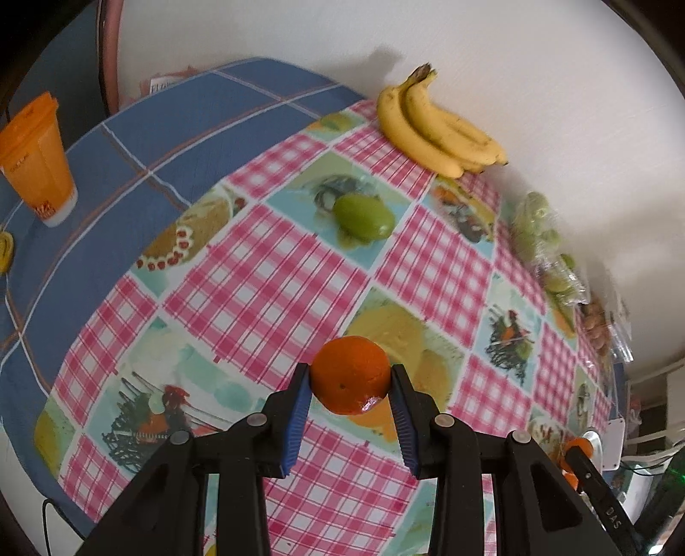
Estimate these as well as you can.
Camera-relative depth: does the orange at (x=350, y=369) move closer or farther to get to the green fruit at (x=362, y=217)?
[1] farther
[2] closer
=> [1]
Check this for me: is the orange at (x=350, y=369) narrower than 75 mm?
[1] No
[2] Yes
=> [2]
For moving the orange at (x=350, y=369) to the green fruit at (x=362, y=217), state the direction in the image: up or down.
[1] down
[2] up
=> [2]
